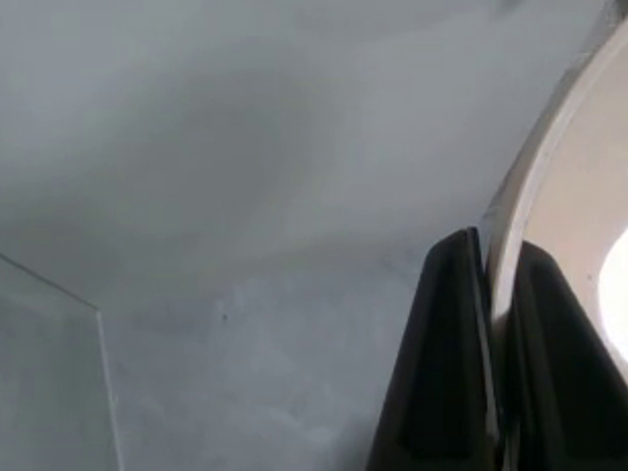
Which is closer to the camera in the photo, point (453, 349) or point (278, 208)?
point (453, 349)

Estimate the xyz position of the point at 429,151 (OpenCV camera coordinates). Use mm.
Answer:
(90, -64, 514)

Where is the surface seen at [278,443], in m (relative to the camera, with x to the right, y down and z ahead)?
(-0.038, 0.232, 0.745)

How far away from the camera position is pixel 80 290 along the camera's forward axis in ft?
2.171

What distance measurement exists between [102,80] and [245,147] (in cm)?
11.3

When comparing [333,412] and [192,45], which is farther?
[333,412]

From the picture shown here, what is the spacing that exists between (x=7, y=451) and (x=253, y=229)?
0.260 metres

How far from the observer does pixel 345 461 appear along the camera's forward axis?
74.0 cm

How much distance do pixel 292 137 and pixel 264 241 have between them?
20.0 centimetres

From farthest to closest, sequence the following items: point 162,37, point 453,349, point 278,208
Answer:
point 278,208 > point 162,37 > point 453,349

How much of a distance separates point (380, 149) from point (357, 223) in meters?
0.149

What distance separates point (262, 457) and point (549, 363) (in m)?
0.702

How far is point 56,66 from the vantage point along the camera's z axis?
1.136 ft

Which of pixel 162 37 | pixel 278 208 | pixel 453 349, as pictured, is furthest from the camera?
pixel 278 208

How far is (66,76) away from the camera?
35.6 cm

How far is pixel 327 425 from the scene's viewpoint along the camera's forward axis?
0.749m

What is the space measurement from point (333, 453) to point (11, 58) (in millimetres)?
542

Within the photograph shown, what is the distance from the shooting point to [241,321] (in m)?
0.775

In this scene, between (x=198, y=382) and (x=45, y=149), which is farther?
(x=198, y=382)

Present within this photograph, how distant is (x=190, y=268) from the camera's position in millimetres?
668

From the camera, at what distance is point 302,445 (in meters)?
0.745

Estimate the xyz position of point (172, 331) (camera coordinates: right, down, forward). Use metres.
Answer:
(-0.153, 0.108, 0.772)

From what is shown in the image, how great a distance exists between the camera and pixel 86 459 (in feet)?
2.259
